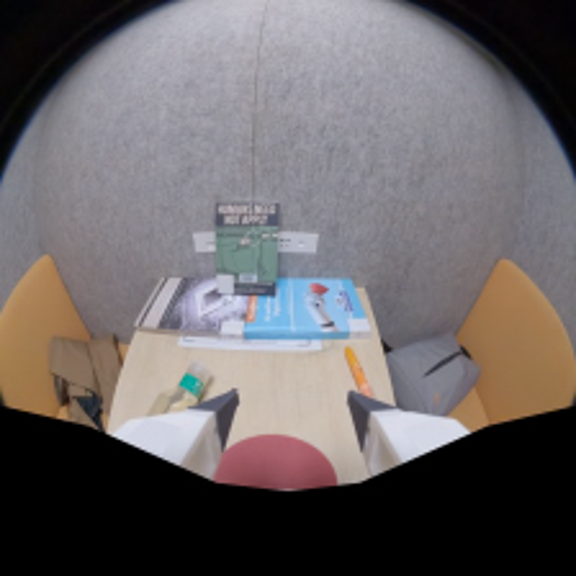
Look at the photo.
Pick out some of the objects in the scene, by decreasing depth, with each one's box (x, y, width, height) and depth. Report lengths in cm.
red round object: [309, 283, 20, 13], 54.2 cm
blue book: [244, 278, 126, 61], 48.8 cm
gray bag: [386, 334, 95, 83], 48.3 cm
black and white book: [134, 278, 115, 59], 47.9 cm
green book: [216, 201, 64, 95], 46.3 cm
orange marker: [345, 347, 28, 52], 37.2 cm
glue bottle: [149, 363, 62, 54], 29.1 cm
red round object: [213, 435, 124, 56], 24.5 cm

